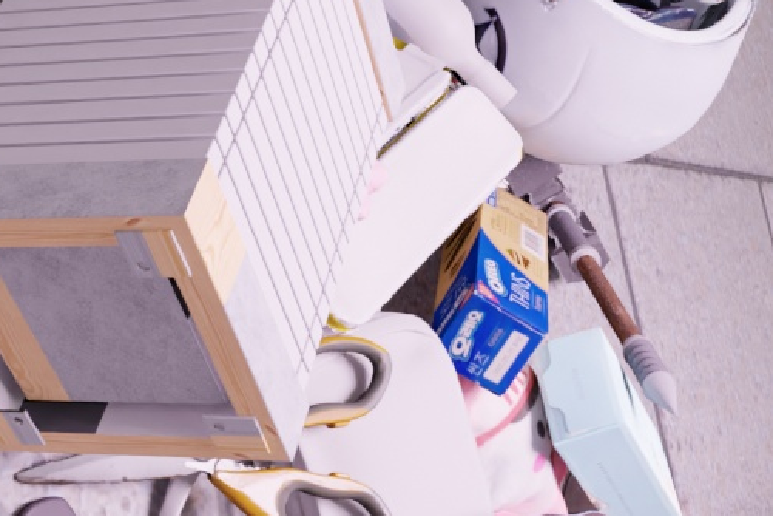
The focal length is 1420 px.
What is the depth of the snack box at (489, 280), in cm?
94.7
